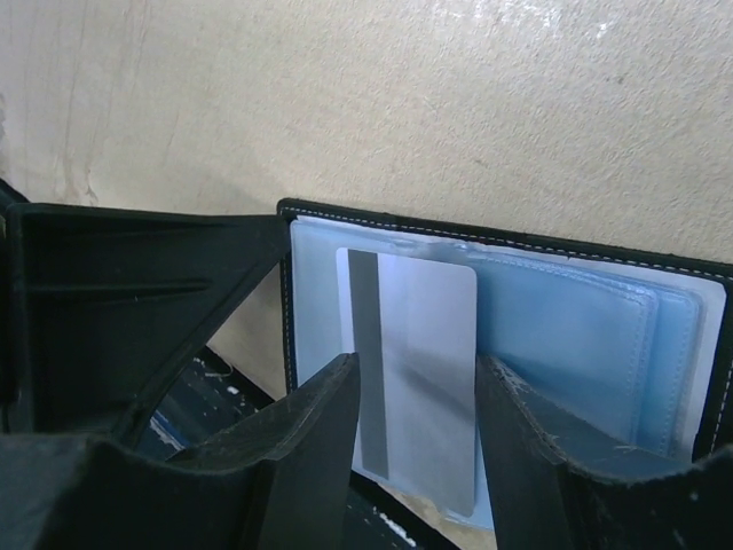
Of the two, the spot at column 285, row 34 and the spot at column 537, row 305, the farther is the spot at column 285, row 34.
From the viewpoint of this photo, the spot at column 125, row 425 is 14.4cm away.
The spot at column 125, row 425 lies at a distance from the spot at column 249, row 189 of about 10.1cm.
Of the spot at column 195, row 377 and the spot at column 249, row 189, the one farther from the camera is the spot at column 195, row 377.
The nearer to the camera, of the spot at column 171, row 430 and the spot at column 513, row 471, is the spot at column 513, row 471.
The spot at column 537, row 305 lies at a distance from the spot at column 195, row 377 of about 19.3cm.
